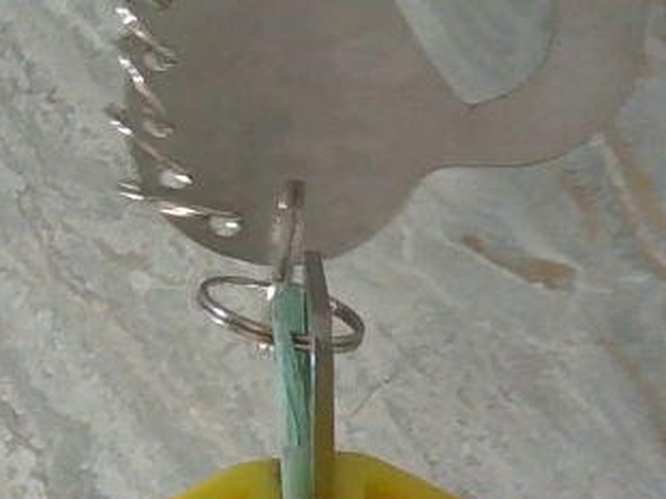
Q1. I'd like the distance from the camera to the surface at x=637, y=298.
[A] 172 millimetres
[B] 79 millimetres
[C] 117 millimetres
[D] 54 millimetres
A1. A

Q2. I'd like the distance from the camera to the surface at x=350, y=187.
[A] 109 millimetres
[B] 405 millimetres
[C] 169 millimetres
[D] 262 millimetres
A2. C

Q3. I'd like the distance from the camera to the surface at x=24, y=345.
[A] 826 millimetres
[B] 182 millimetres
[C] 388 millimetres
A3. B

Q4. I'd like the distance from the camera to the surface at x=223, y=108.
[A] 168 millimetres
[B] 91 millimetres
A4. A

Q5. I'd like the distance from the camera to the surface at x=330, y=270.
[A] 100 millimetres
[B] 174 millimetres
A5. B

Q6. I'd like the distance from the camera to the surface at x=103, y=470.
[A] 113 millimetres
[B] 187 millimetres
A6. B

